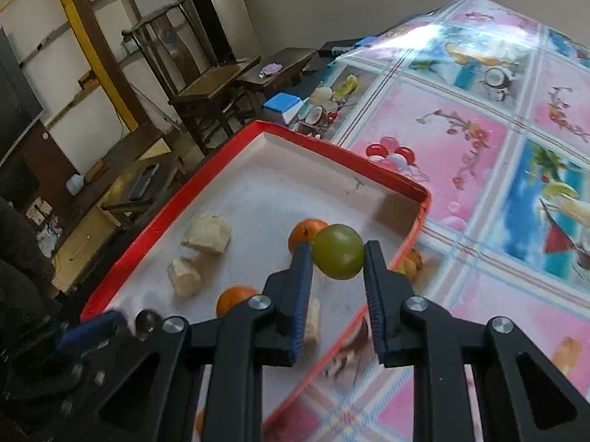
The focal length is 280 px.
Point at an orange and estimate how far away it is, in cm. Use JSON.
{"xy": [232, 294], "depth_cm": 16.8}
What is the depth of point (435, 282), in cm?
18.0
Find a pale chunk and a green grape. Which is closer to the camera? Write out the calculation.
Pale chunk: at (209, 232), depth ≈ 20.7 cm
Green grape: at (337, 245), depth ≈ 11.4 cm
Comparison: 11.4 < 20.7
Closer to the camera: green grape
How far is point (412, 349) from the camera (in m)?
0.065
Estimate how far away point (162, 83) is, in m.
1.272
